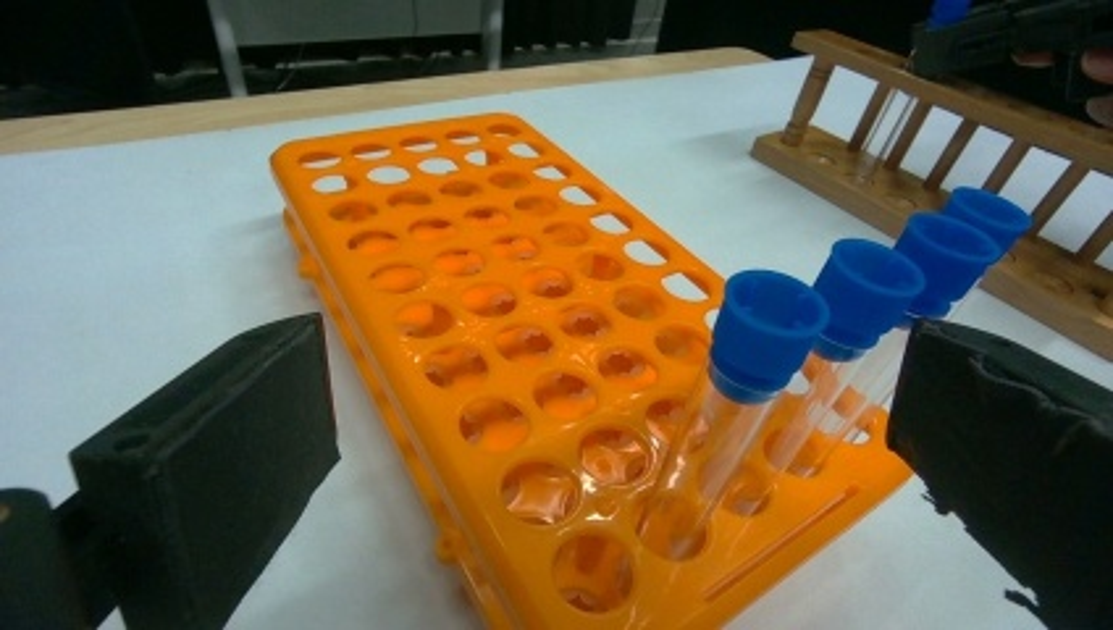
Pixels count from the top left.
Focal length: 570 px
What's the 3D distance the orange rack near (521, 303) to the blue cap near (778, 303) (meters)? Number only.

0.102

Quick check: width of the blue cap near (778, 303) (meters)? Number only.

0.015

How long is the blue cap near (778, 303) in reality (meters)? Number only.

0.023

